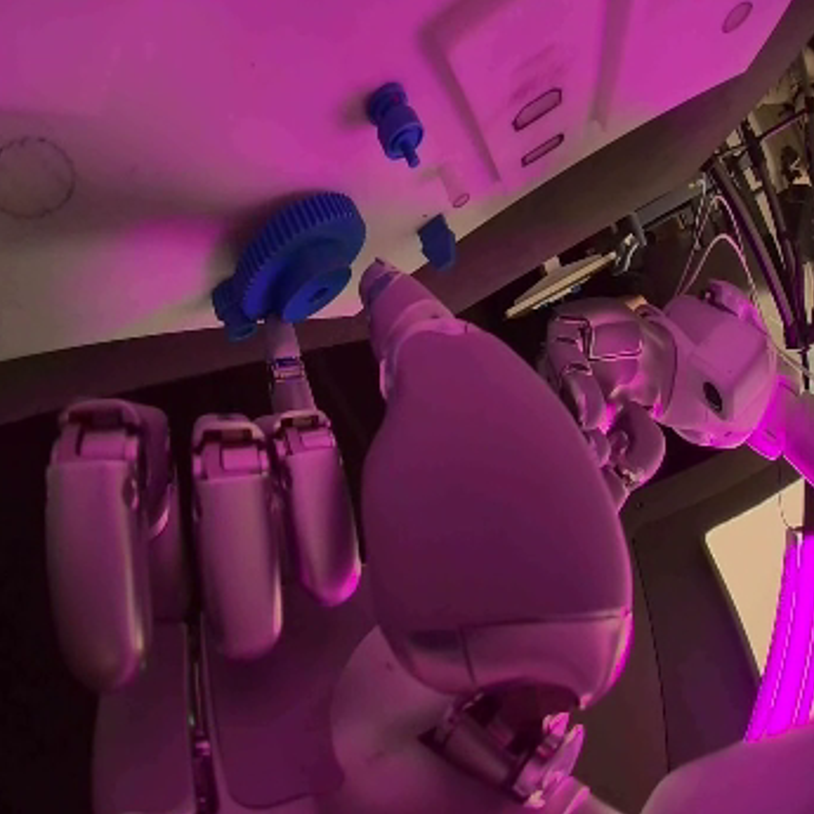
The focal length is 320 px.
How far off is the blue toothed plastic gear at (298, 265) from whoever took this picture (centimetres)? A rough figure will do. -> 12 centimetres
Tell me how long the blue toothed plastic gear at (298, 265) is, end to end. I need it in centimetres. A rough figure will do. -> 8 centimetres
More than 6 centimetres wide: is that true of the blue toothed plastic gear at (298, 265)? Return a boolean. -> false
